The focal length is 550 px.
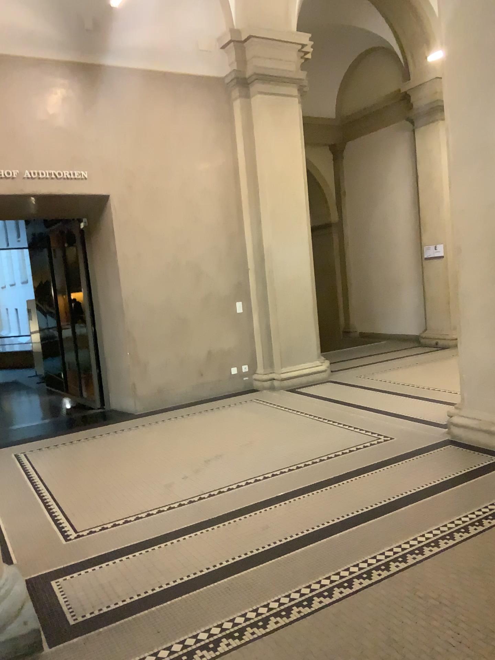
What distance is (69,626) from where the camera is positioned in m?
2.53

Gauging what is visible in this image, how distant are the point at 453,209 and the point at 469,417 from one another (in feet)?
5.76

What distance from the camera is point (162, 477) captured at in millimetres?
4441

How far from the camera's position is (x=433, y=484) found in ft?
12.3

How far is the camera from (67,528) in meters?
3.60

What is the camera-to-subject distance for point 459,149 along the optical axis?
176 inches

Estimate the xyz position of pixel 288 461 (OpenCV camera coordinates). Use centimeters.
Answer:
(35, 115, 454)

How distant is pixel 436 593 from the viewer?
257 centimetres

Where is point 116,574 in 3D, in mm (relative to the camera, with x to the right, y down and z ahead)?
(-707, 1367, 2982)

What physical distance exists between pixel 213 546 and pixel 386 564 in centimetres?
99

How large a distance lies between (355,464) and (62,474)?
2448 millimetres

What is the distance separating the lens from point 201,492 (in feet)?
13.3

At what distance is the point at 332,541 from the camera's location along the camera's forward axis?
10.3 feet

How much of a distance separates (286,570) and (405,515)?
2.96 feet

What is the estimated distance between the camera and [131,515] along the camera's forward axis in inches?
148

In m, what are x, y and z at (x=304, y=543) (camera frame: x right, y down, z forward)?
(0.33, 1.26, 3.13)
